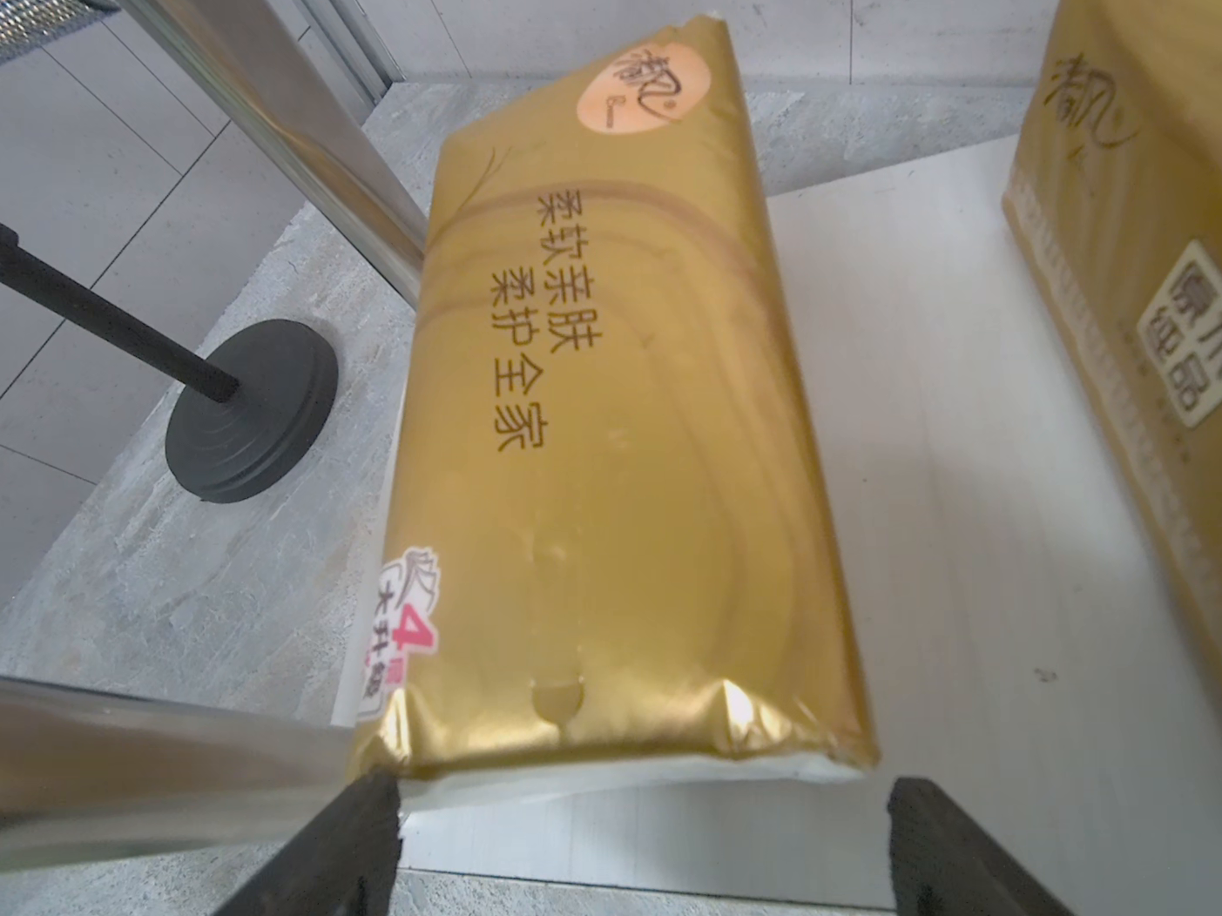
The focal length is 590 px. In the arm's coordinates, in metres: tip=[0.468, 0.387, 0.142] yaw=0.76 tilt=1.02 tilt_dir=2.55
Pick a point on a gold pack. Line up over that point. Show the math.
Gold pack: at (608, 457)
Spot straight below the gripper: (644, 799)
Offset right in the picture ≈ 0.002 m
Offset up in the picture ≈ 0.047 m
Picture right, in the arm's axes = (cos(yaw), sin(yaw)) = (cos(0.76), sin(0.76)) = (0.725, 0.689)
Picture up, in the arm's axes = (-sin(yaw), cos(yaw)) = (-0.689, 0.725)
Move = offset right × picture right + offset up × picture up = 0.002 × (0.725, 0.689) + 0.047 × (-0.689, 0.725) = (-0.031, 0.035) m
New position = tip + move = (0.468, 0.387) + (-0.031, 0.035) = (0.437, 0.422) m
Length of the move = √((-0.031)² + 0.035²) = 0.047 m
Lined up already (within 0.02 m)? 0.047 ≥ 0.02, so no
